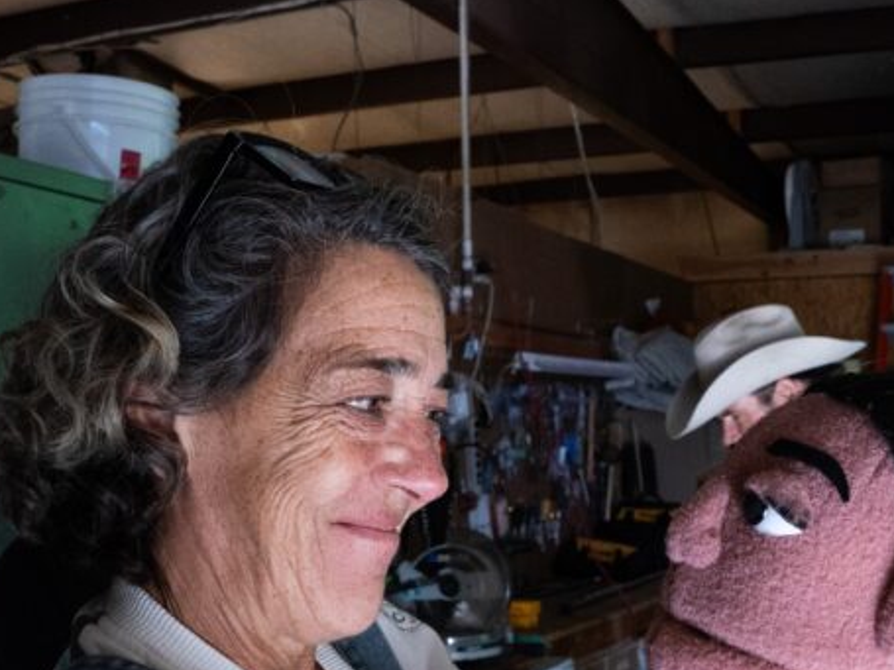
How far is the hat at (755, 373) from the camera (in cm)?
237.0
